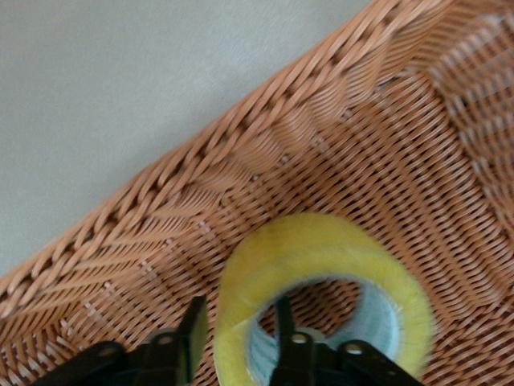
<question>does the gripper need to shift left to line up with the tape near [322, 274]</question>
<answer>No.</answer>
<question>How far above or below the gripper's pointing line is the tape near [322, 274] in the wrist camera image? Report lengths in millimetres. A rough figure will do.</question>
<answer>Up 29 millimetres.</answer>
